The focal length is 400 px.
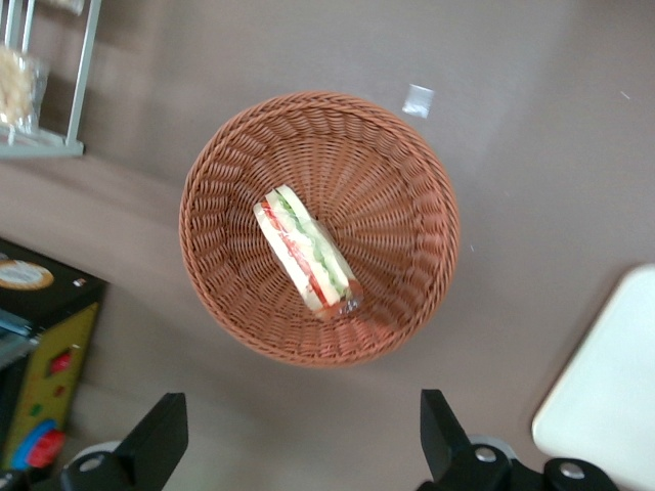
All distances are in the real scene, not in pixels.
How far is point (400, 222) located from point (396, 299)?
3.48 inches

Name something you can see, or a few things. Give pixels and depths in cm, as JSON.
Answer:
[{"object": "sandwich", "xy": [307, 252], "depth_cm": 37.9}, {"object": "basket", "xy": [394, 215], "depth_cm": 44.7}]

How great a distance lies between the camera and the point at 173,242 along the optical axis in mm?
486

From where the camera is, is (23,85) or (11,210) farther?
(11,210)

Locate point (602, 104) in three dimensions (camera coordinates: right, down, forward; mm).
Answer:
(290, -156, 420)

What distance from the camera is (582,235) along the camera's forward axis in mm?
453

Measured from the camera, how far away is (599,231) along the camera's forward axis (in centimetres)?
45.1

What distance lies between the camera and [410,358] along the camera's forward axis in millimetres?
500

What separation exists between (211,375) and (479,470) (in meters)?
0.484

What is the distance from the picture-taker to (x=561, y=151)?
0.434m

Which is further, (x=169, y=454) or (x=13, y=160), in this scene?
(x=13, y=160)

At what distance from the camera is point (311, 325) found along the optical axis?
481 millimetres

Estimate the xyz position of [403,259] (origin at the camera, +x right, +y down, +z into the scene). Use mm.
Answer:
(84, 9, 456)

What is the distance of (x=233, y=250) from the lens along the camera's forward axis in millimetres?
471

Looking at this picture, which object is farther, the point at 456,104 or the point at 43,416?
the point at 43,416

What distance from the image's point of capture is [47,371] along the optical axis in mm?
440

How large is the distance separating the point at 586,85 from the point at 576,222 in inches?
5.77

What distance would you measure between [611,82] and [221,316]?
487 millimetres
